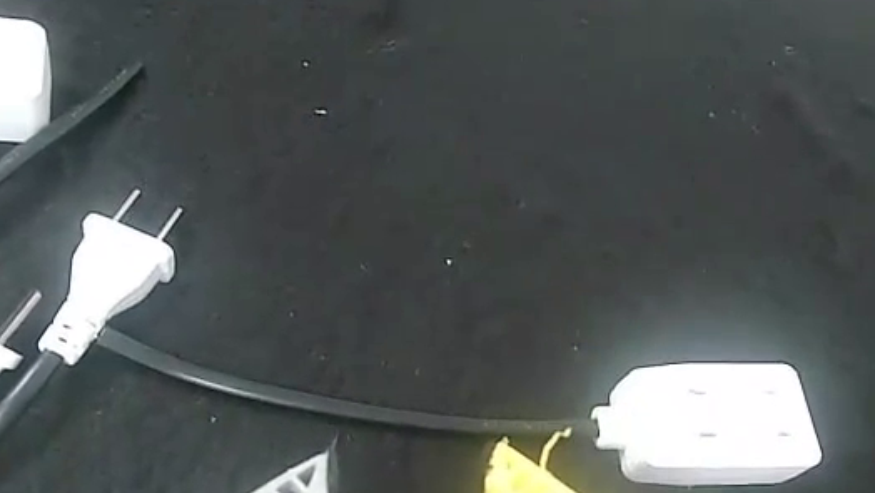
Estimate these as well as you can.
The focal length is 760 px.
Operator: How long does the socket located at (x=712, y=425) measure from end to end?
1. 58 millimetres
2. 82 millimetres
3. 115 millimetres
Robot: 1
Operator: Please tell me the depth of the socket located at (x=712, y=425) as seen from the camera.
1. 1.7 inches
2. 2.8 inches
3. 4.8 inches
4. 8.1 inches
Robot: 4
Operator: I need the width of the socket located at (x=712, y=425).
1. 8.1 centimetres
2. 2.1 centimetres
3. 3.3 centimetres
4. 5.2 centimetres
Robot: 3
